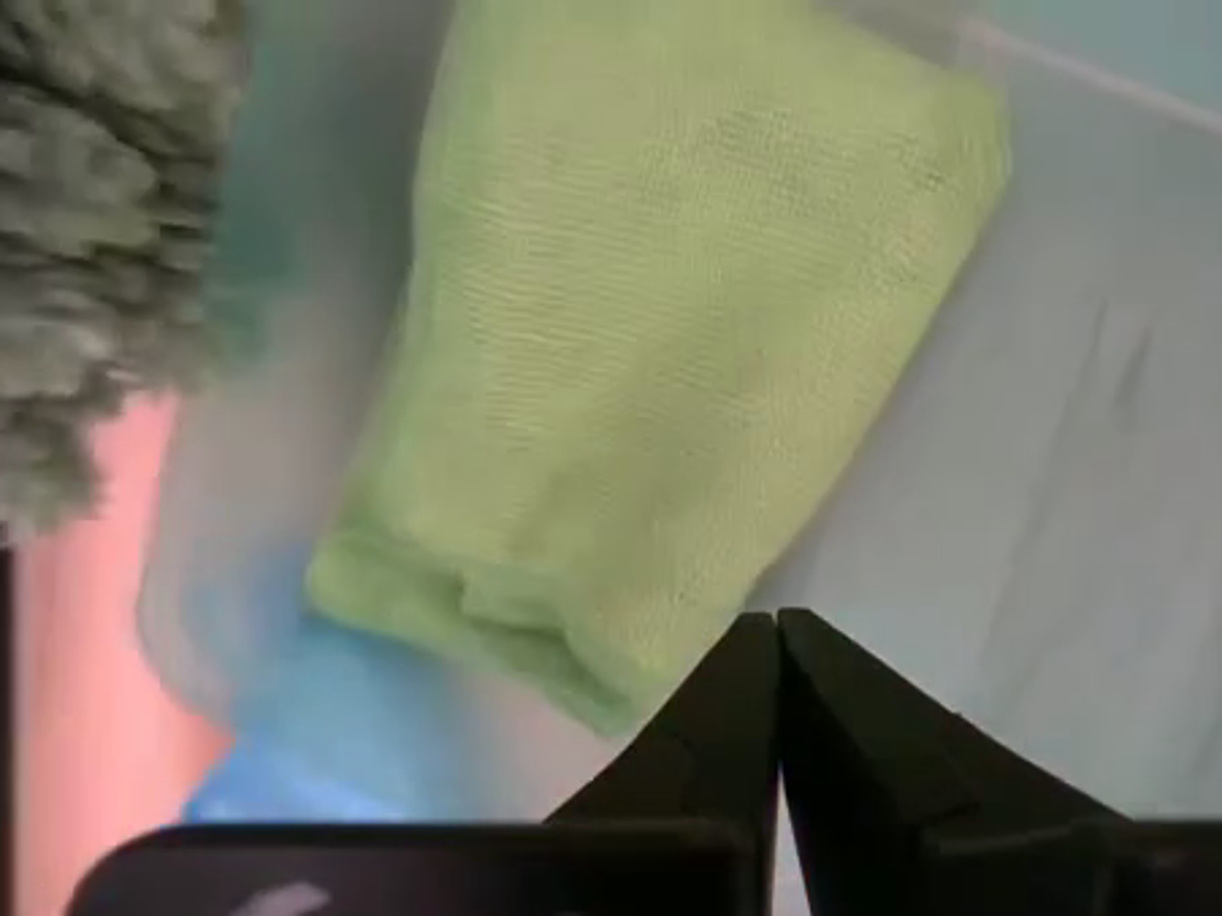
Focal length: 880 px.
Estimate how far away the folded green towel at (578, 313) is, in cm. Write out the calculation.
Physical span: about 9.2 cm
Opposite edges: (416, 244), (862, 435)
Span in the image = sqrt((862 - 416)^2 + (435 - 244)^2) = 485 px
Depth = focal length * physical span / span in the image = 880 * 9.2 / 485 = 16.7 cm
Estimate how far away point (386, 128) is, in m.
0.199
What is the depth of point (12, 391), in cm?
12.8
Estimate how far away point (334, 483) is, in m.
0.223
